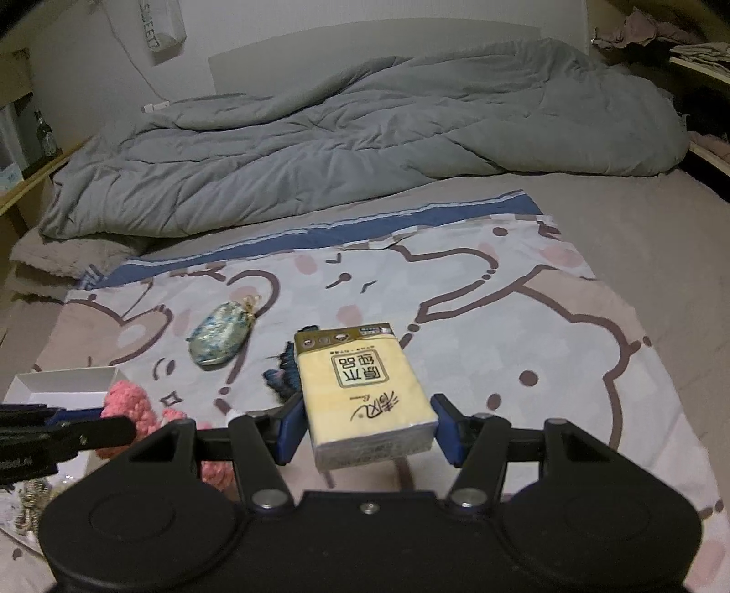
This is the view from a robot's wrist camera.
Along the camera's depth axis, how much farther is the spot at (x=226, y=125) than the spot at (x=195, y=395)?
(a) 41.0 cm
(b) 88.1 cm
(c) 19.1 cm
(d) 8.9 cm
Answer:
a
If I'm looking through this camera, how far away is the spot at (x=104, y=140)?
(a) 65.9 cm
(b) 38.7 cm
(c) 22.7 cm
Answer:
a
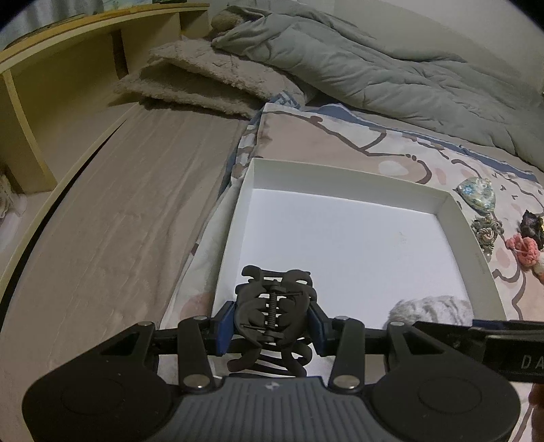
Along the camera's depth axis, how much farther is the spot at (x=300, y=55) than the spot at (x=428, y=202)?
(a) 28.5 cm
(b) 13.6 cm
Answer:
b
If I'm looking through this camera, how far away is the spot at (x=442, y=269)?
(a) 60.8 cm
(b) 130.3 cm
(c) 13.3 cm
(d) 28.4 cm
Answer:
d
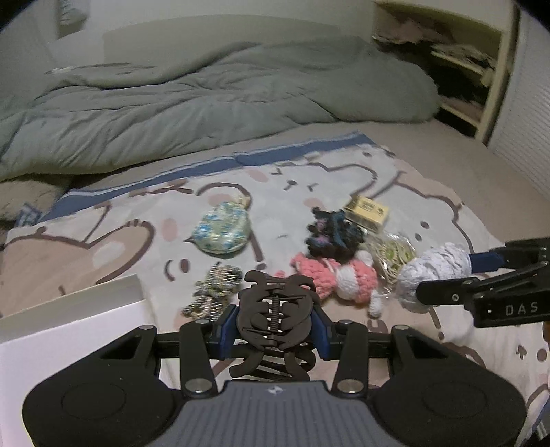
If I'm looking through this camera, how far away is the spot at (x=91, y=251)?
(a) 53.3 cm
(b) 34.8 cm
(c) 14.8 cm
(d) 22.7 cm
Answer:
b
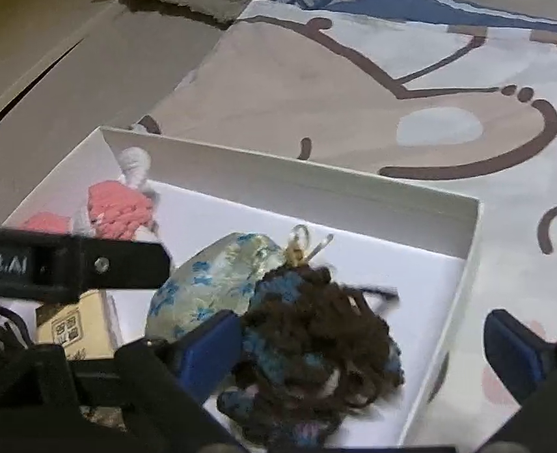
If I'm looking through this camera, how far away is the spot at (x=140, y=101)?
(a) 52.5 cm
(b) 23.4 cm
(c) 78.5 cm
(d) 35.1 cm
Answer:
a
